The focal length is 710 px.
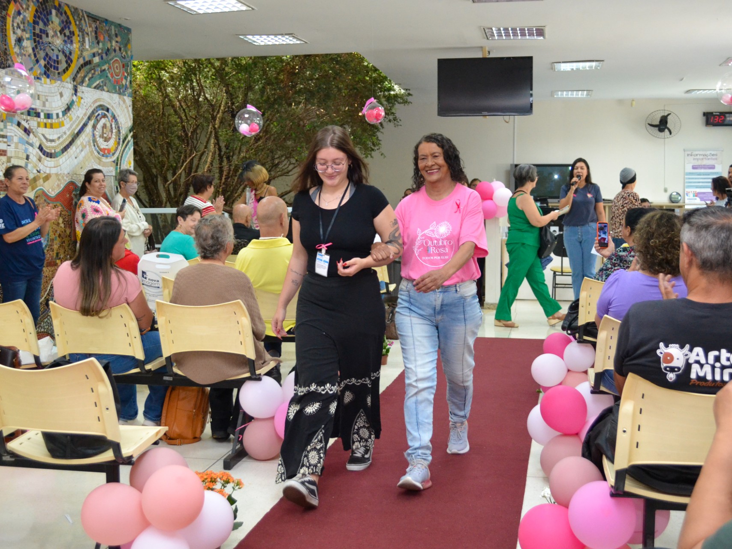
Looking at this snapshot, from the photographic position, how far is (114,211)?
7.17 metres

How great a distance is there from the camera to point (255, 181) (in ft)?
21.8

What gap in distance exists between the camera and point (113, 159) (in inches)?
314

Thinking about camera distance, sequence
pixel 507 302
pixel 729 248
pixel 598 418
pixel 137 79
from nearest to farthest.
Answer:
pixel 729 248 → pixel 598 418 → pixel 507 302 → pixel 137 79

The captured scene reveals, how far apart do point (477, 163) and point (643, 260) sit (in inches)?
498

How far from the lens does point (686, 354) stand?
1.98 m

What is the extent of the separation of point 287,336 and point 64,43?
15.3ft

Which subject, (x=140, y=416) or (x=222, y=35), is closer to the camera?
(x=140, y=416)

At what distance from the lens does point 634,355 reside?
2.07m

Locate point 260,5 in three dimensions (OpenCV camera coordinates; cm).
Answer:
(-108, -277, 733)

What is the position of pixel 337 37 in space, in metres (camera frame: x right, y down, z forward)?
(-0.36, -2.97, 8.89)

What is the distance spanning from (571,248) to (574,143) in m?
8.31

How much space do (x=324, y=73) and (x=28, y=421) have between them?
10.6 metres

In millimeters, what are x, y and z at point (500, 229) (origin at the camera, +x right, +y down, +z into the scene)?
(1639, -545, 8608)

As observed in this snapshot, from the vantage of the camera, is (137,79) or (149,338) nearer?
(149,338)

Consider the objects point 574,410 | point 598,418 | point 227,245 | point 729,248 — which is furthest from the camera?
point 227,245

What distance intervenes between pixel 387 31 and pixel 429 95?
569cm

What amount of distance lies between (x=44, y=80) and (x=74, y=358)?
169 inches

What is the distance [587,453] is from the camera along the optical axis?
7.86 feet

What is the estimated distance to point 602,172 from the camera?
14722 millimetres

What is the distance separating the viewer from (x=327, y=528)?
2.74 metres

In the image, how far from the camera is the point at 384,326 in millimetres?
3138

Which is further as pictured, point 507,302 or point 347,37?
point 347,37
